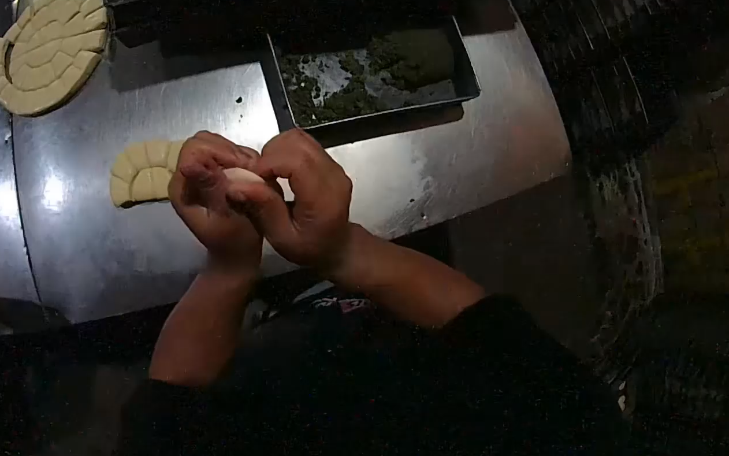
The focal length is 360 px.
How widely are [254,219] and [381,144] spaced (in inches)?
17.63

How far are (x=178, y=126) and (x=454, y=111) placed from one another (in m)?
0.539

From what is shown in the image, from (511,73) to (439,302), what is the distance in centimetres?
59.9

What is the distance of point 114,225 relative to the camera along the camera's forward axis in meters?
0.515

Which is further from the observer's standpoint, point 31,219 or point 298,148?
point 31,219

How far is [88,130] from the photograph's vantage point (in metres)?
0.495

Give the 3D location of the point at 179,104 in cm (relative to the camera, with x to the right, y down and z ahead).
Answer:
(-32.7, -21.9, 54.5)

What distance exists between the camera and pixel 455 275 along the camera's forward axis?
39.9 cm

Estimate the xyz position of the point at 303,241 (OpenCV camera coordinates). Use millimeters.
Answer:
(-44, 10, 253)

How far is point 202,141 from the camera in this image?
22.7 centimetres

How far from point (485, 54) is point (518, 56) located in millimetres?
103

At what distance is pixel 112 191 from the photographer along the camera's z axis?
506 mm

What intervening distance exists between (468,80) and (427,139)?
148 millimetres

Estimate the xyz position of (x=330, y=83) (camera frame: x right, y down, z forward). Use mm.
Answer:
(-58, -267, 617)

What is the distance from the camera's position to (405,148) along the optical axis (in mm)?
660

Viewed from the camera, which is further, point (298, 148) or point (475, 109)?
point (475, 109)

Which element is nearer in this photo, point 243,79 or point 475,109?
point 243,79

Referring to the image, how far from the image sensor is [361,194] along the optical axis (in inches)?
24.82

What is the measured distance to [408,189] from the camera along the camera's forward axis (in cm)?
66.3

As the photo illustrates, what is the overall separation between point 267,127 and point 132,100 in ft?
0.876

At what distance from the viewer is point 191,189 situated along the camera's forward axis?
8.58 inches
